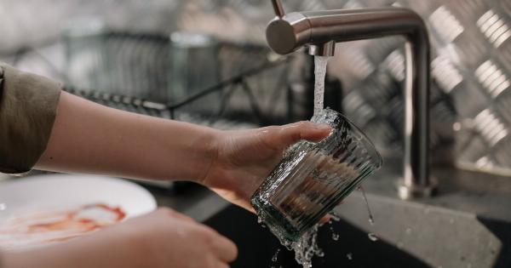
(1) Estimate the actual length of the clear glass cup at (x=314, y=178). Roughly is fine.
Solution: It comes to about 10 centimetres.
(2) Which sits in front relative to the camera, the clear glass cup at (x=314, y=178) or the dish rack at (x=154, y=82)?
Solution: It looks like the clear glass cup is nearer.
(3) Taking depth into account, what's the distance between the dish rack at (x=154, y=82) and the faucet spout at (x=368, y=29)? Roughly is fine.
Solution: Close to 47 centimetres.
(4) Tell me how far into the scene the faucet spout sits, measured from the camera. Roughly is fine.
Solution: It's about 76 centimetres away.
